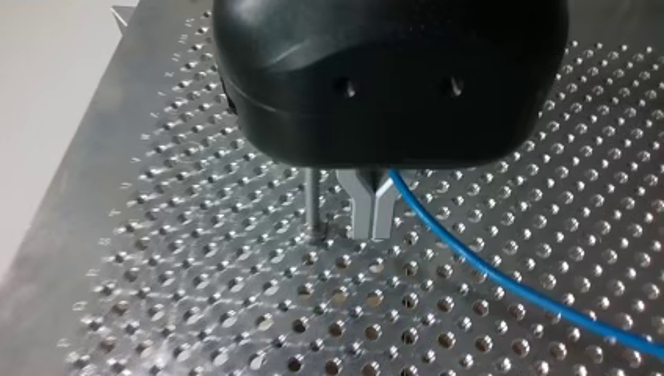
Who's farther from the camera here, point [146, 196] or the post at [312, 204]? point [146, 196]
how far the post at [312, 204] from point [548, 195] approximately 15.9 centimetres
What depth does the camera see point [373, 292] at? approximately 27.4 centimetres
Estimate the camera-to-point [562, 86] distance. approximately 36.2 centimetres
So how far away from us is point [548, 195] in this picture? approximately 31.1 centimetres
